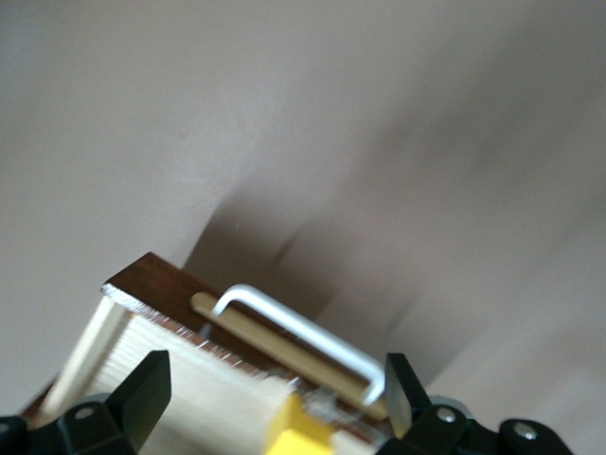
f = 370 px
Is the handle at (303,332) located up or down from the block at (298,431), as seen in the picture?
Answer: up
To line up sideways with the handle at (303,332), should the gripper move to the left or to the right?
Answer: right
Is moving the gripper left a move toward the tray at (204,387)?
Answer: yes
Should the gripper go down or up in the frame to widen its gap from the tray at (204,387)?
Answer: up
